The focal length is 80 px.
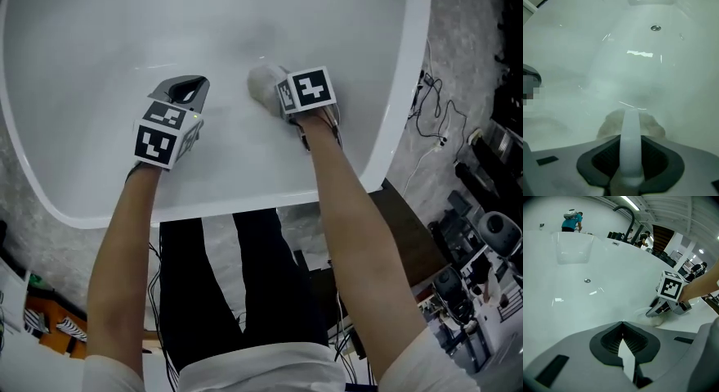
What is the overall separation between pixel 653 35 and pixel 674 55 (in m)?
0.19

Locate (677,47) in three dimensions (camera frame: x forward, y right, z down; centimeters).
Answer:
(28.4, 27.3, -25.6)

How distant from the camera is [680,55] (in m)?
0.28

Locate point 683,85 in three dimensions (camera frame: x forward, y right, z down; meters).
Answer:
(0.258, 0.261, -0.055)

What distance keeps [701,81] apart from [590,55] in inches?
25.82

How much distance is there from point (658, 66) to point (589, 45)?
46.9 cm

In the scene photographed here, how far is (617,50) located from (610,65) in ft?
0.36

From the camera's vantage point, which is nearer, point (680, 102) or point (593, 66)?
point (680, 102)

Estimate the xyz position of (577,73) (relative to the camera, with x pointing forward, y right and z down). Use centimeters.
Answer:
(45.4, -27.5, -15.1)

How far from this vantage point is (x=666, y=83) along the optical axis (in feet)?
0.94

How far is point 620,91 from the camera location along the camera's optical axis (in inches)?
14.54

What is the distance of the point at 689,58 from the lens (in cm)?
25.6

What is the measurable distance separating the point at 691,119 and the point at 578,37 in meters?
0.73

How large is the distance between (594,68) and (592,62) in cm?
6.0

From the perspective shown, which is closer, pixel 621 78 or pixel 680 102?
pixel 680 102

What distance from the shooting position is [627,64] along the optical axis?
38.3 cm

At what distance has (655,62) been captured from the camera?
320 millimetres

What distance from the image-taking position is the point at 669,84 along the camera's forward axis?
28.1 cm

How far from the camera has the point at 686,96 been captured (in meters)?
0.25

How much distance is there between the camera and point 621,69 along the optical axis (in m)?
0.39

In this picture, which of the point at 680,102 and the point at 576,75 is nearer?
the point at 680,102
